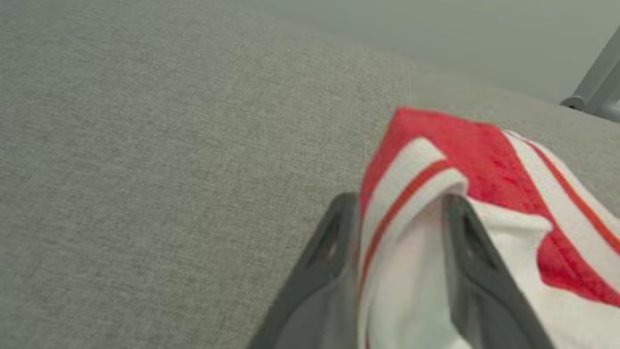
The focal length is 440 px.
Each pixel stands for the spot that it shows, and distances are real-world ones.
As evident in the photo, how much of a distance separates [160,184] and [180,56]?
0.099 metres

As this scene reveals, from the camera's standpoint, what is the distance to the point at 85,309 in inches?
6.00

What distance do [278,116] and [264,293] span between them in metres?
0.104

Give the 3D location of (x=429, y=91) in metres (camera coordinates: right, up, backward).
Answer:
(0.080, 0.055, -0.283)

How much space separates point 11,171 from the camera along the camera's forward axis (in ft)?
0.618

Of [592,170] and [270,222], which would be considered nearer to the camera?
[270,222]

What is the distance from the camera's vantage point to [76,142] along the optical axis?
0.203m

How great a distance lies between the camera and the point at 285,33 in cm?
31.2

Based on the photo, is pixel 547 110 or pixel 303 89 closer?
pixel 303 89

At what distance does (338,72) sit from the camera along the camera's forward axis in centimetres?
28.0

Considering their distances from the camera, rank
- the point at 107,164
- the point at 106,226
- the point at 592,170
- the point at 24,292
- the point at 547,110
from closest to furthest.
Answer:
the point at 24,292 < the point at 106,226 < the point at 107,164 < the point at 592,170 < the point at 547,110

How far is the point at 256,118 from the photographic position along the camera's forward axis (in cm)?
23.1

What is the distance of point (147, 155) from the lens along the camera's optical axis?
0.203m

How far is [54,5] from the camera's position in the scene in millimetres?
284

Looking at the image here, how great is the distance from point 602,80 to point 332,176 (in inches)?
22.23

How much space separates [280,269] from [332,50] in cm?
18.0

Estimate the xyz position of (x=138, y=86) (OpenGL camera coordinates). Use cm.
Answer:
(-8.5, 4.4, -23.6)

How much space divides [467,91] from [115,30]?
0.735 ft

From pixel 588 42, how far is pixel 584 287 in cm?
55.0

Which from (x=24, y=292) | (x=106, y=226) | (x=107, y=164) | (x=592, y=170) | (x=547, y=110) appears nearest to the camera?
(x=24, y=292)

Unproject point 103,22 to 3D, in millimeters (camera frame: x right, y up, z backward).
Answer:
(-120, 89, -277)

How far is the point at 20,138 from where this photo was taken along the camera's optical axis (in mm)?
202
